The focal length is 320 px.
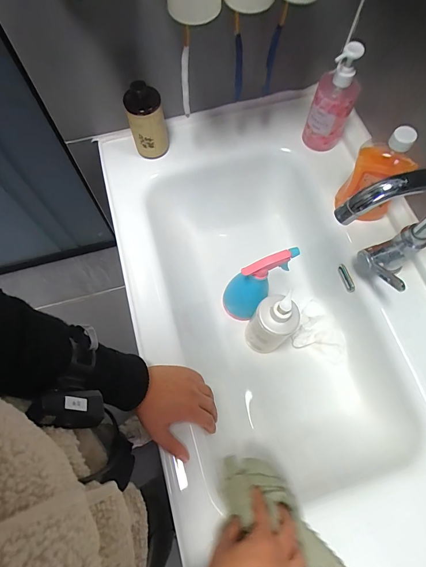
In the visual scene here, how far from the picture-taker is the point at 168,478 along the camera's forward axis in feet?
1.514

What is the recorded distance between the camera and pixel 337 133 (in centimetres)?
60.5

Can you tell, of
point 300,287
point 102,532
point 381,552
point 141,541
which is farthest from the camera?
point 300,287

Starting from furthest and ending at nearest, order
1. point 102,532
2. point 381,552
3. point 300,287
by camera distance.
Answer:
point 300,287 > point 381,552 > point 102,532

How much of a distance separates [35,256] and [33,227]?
0.675 ft

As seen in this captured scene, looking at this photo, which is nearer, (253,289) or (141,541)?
(141,541)

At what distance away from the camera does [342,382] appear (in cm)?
59.0

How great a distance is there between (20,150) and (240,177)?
25.31 inches

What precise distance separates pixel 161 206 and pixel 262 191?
0.708 ft

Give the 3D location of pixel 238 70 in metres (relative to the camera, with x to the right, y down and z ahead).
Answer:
(0.040, -0.340, 0.514)

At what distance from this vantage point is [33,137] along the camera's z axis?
84.0cm

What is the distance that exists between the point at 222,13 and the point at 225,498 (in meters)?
0.608

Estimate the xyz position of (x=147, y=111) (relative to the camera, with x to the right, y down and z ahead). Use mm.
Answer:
(-109, -289, 540)

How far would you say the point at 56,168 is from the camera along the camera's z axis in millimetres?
942

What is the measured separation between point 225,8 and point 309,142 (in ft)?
0.943

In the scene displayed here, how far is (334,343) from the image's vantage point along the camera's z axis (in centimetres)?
61.8

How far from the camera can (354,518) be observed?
0.432 m

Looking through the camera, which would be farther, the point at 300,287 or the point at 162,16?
the point at 300,287

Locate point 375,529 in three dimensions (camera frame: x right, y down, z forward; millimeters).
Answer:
(215, 326, 426)

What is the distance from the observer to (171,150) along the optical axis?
0.644 m

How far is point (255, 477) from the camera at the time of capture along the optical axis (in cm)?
43.0

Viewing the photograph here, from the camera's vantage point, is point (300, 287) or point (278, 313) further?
point (300, 287)

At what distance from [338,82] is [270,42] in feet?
0.433
